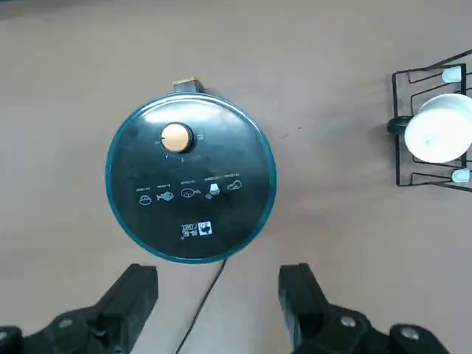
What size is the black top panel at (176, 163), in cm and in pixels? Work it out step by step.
Actual span: about 20.9 cm
Opposite edges: (129, 116), (252, 239)
Apparent span = sqrt((252 - 129)^2 + (239 - 116)^2) = 174 px
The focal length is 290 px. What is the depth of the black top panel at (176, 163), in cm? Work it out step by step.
Distance = focal length * actual span / apparent span = 290 * 20.9 / 174 = 34.8 cm
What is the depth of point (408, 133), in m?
0.453
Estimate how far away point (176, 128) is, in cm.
31.3
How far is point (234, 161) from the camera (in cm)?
33.6
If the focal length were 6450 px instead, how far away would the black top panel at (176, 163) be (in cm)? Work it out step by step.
Distance = focal length * actual span / apparent span = 6450 * 20.9 / 174 = 774.7 cm
